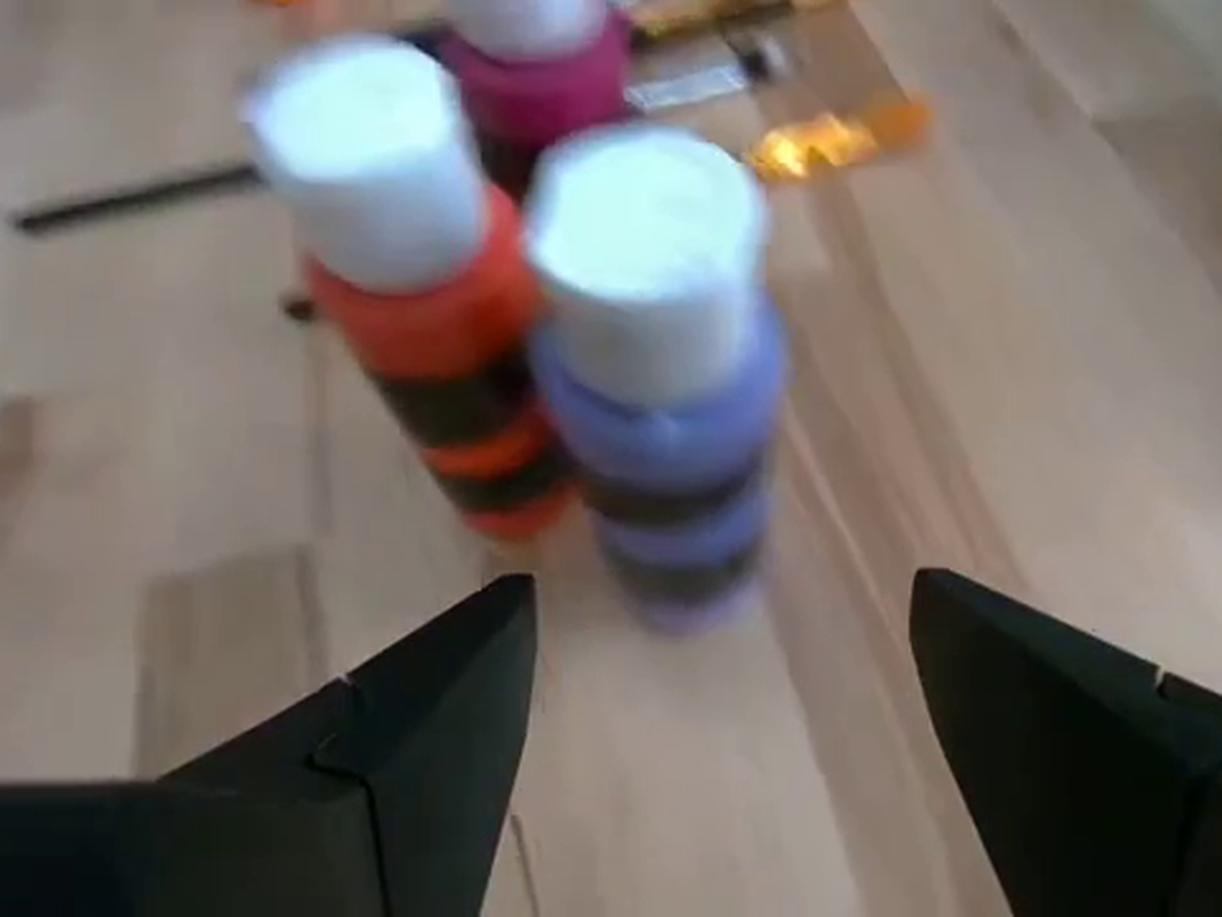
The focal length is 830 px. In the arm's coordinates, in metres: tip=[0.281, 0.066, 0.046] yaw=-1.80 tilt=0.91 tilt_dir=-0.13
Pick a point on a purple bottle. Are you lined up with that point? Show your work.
Purple bottle: pixel (658, 419)
Spot straight below the gripper: (755, 714)
Error right in the picture ≈ -0.009 m
Error up in the picture ≈ 0.021 m
Picture right, in the arm's axes = (cos(yaw), sin(yaw)) = (cos(-1.80), sin(-1.80)) = (-0.227, -0.974)
Picture up, in the arm's axes = (-sin(yaw), cos(yaw)) = (0.974, -0.227)
Move = error right × picture right + error up × picture up = -0.009 × (-0.227, -0.974) + 0.021 × (0.974, -0.227) = (0.022, 0.004) m
New position = tip + move = (0.281, 0.066) + (0.022, 0.004) = (0.303, 0.070) m
Length of the move = √(0.022² + 0.004²) = 0.022 m
Lined up (within 0.02 m)? 0.022 ≥ 0.02, so no
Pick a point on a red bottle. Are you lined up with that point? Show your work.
Red bottle: pixel (428, 291)
Spot straight below the gripper: (755, 714)
Error right in the picture ≈ -0.041 m
Error up in the picture ≈ 0.041 m
Picture right, in the arm's axes = (cos(yaw), sin(yaw)) = (cos(-1.80), sin(-1.80)) = (-0.227, -0.974)
Picture up, in the arm's axes = (-sin(yaw), cos(yaw)) = (0.974, -0.227)
Move = error right × picture right + error up × picture up = -0.041 × (-0.227, -0.974) + 0.041 × (0.974, -0.227) = (0.049, 0.031) m
New position = tip + move = (0.281, 0.066) + (0.049, 0.031) = (0.330, 0.097) m
Length of the move = √(0.049² + 0.031²) = 0.058 m
Lined up (within 0.02 m)? 0.058 ≥ 0.02, so no
